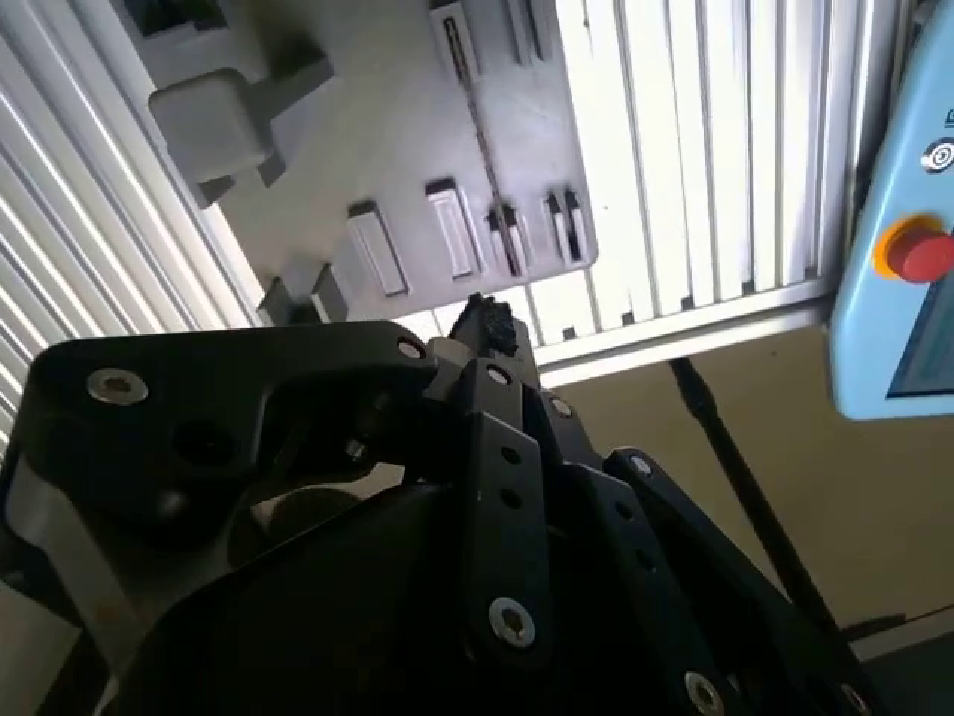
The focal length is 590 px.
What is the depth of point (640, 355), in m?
0.41
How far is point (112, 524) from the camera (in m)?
0.06
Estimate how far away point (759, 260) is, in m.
0.37
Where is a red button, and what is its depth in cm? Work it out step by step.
Position in the image: (921, 252)
Opposite edges: (920, 227), (920, 282)
Apparent size = 282 − 227 = 55 px
True size ≈ 2.9 cm
Depth = focal length × true size ÷ apparent size = 590 × 2.9 ÷ 55 = 31.1 cm
